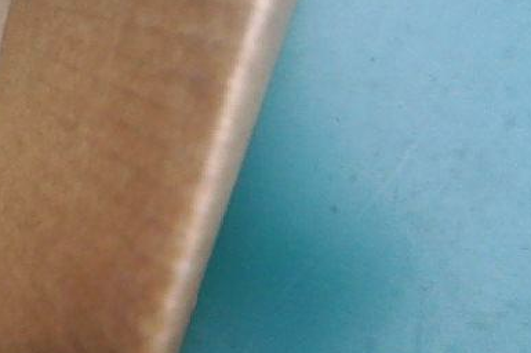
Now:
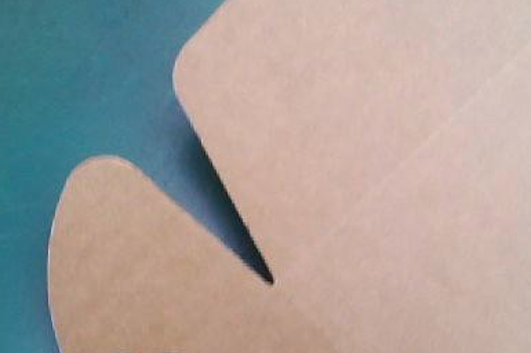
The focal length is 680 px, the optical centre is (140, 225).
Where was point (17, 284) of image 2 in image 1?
out of view
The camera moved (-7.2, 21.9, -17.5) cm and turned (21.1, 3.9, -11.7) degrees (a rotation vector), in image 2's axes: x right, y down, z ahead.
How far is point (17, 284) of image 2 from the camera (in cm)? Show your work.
Same point in image 1: out of view, so can't triangulate
Depth by eye ≈ 31.7 cm
